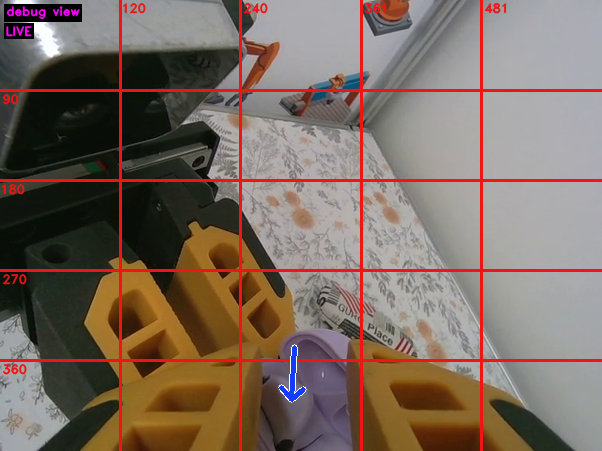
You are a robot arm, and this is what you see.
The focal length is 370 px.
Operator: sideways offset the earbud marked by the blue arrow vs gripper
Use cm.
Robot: Left: 0.3 cm
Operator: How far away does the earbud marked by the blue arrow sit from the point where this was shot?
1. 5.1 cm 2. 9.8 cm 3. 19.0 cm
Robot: 2
